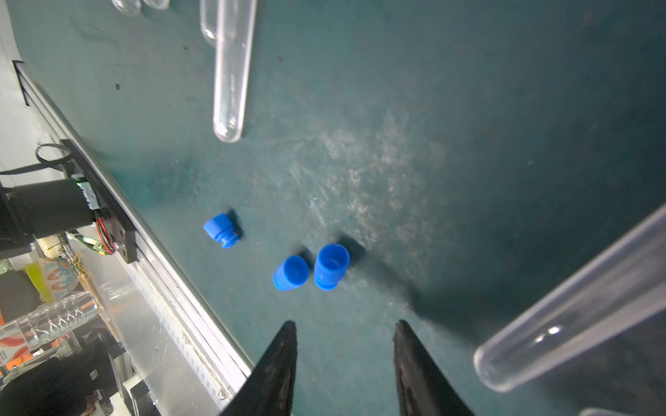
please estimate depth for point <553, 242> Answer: 72 millimeters
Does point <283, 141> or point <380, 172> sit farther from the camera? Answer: point <283, 141>
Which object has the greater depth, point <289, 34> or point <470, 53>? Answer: point <289, 34>
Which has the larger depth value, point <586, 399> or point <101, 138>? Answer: point <101, 138>
